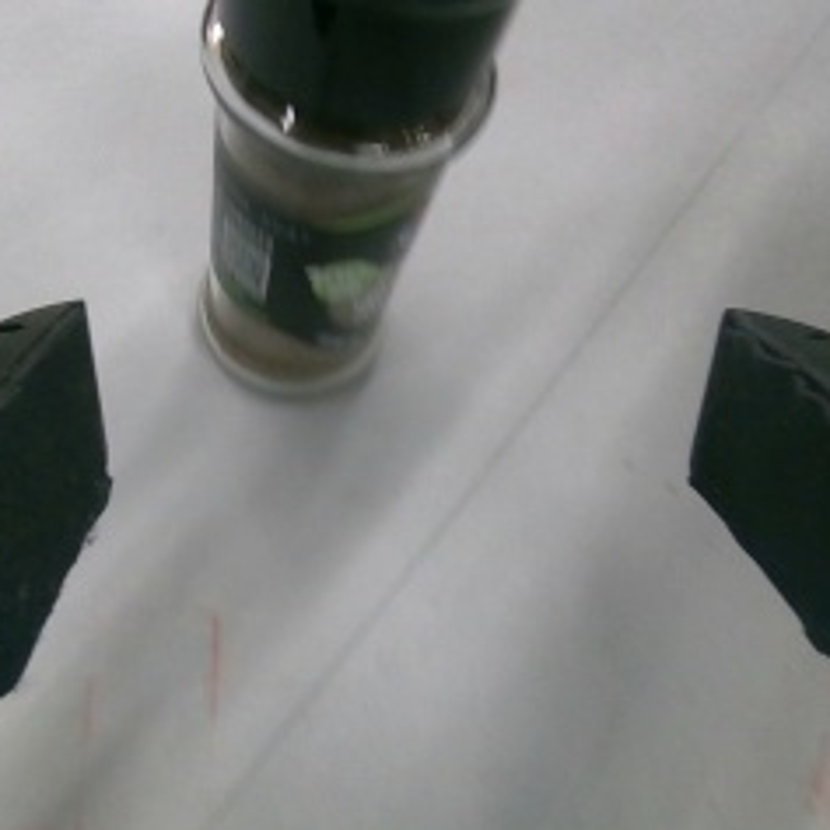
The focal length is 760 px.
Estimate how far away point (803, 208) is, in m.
0.223
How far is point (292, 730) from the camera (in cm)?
14.0
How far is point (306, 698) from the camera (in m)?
0.143
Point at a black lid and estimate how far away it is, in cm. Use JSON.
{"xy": [372, 61], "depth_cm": 8.8}
